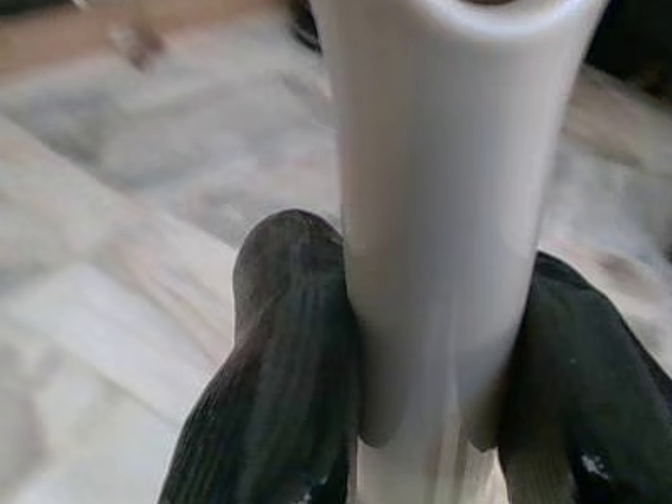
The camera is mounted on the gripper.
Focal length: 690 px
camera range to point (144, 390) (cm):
93.3
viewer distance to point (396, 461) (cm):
9.1
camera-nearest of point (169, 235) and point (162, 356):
point (162, 356)
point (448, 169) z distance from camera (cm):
6.1
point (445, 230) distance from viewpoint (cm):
6.5
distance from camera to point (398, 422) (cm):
8.4
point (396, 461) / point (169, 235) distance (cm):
109.4
